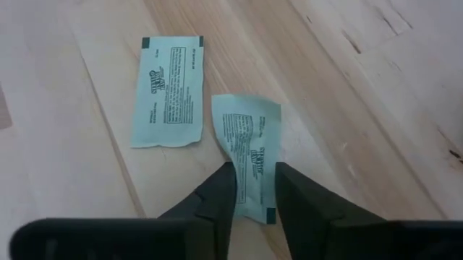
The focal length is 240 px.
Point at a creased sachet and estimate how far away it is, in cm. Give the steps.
Position in the image: (249, 150)
Opposite edges: (246, 94), (246, 217)
Span in the image = 217 - 94 = 123 px
True span: about 6.1 cm
Distance = focal length * true span / span in the image = 240 * 6.1 / 123 = 11.9 cm
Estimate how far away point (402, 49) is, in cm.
13.1
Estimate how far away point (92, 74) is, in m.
0.13
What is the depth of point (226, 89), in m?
0.12
